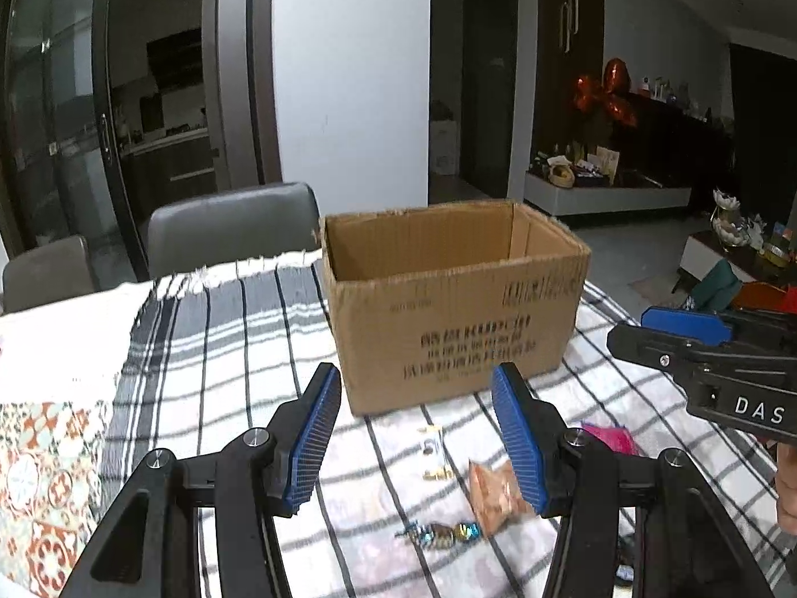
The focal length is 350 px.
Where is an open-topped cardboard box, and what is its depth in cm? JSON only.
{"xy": [455, 304], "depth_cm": 27.5}
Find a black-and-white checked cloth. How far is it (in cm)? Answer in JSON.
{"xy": [237, 338], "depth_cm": 41.9}
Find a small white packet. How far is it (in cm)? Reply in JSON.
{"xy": [435, 456], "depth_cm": 28.1}
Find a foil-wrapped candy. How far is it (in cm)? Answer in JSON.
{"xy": [444, 533], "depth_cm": 21.4}
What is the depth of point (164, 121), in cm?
260.1
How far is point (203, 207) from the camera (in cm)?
59.4
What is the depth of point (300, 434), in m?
0.081
